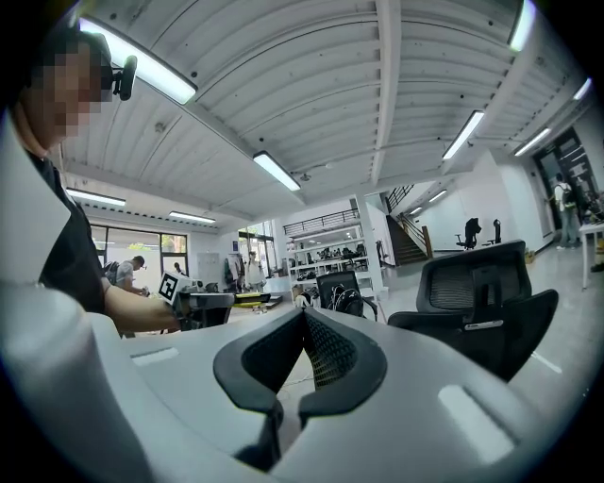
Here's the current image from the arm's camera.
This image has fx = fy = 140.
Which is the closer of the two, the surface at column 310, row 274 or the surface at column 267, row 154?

Closer: the surface at column 267, row 154

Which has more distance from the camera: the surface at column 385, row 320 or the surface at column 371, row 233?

I'd go with the surface at column 371, row 233.

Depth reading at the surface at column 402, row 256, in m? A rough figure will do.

I'd say 5.0 m.

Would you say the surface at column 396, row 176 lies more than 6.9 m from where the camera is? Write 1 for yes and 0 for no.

0

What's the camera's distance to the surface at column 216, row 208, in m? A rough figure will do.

Depth: 3.3 m.

